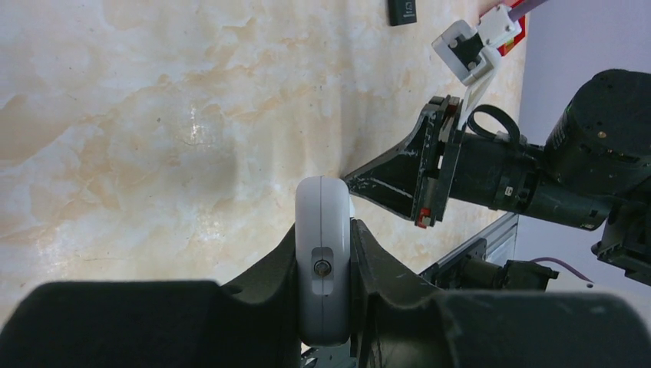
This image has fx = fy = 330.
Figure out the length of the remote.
My estimate is 0.05 m.
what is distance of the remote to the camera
Maybe 0.10 m.
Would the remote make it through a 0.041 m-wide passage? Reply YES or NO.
YES.
